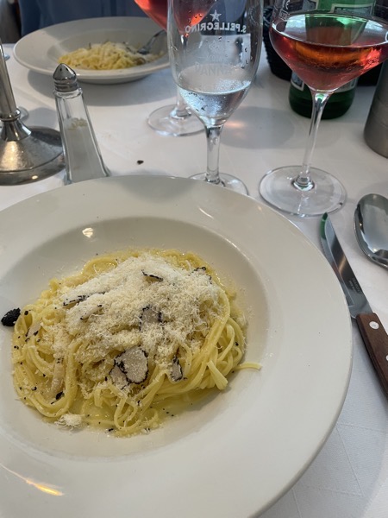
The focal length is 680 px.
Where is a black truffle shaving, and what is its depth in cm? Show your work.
Position in the image: (79, 299)
Opposite edges: (63, 303), (104, 292)
Span in pixels = √((104 − 63)² + (303 − 292)²) = 42 px
Real span ≈ 3.3 cm
Depth = focal length × real span ÷ span in pixels = 680 × 3.3 ÷ 42 = 53.4 cm
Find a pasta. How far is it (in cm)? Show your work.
Position in the image: (128, 341)
Opposite edges: (14, 374), (236, 310)
Span in pixels = √((236 − 14)² + (374 − 310)²) = 231 px
Real span ≈ 17.6 cm
Depth = focal length × real span ÷ span in pixels = 680 × 17.6 ÷ 231 = 51.8 cm
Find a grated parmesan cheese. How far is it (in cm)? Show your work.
Position in the image: (127, 306)
Opposite edges: (56, 325), (218, 298)
Span in pixels = √((218 − 56)² + (325 − 298)²) = 164 px
Real span ≈ 12.7 cm
Depth = focal length × real span ÷ span in pixels = 680 × 12.7 ÷ 164 = 52.7 cm
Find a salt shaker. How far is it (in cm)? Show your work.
Position in the image: (76, 129)
Opposite edges: (61, 63), (88, 179)
Span in pixels = √((88 − 61)² + (179 − 63)²) = 119 px
Real span ≈ 11.6 cm
Depth = focal length × real span ÷ span in pixels = 680 × 11.6 ÷ 119 = 66.3 cm
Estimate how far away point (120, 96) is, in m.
0.848
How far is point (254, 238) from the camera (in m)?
0.561
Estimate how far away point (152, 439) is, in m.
0.473
